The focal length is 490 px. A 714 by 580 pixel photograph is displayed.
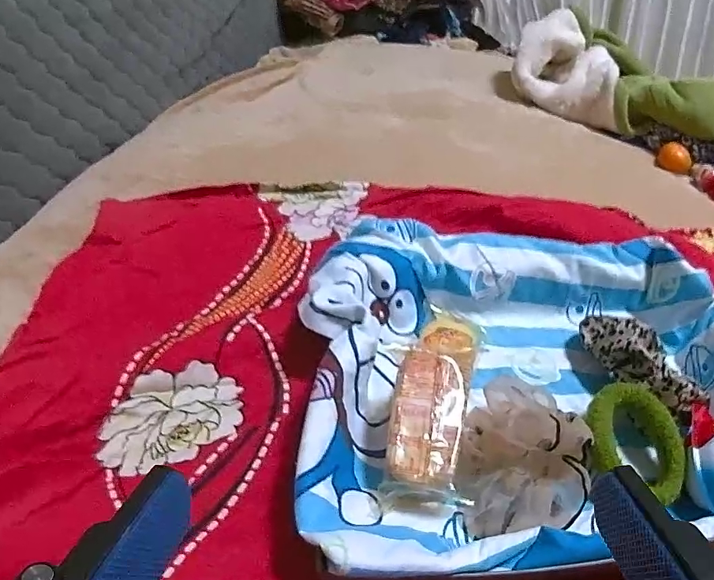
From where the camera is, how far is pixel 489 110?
864 millimetres

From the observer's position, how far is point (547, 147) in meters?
0.72

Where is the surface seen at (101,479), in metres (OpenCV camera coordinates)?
(-0.151, 0.106, 0.240)

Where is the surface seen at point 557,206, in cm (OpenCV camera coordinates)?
(19.5, -8.5, 44.7)

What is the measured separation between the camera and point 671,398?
0.855 ft

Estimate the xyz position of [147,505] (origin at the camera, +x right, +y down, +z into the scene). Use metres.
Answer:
(-0.045, 0.044, 0.089)

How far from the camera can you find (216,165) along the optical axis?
23.90 inches

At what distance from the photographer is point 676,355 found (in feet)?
1.10

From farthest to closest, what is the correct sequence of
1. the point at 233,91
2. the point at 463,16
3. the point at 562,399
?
the point at 463,16 → the point at 233,91 → the point at 562,399

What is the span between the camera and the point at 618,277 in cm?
35.8

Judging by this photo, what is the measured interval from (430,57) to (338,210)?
99.9cm

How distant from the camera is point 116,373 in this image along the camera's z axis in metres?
0.29

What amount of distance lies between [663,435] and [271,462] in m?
0.24

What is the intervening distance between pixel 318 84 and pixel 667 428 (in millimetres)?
917

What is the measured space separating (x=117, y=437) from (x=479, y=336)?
26.0 centimetres

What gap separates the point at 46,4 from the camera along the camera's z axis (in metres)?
0.54

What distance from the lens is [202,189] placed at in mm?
524

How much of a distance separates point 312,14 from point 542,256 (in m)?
1.45

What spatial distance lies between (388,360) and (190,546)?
0.18 metres

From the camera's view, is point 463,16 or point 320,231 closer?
point 320,231

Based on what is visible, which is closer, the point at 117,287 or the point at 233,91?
the point at 117,287

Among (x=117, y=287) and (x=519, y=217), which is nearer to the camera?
(x=117, y=287)

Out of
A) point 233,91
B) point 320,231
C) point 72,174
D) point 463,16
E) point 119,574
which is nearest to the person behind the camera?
point 119,574
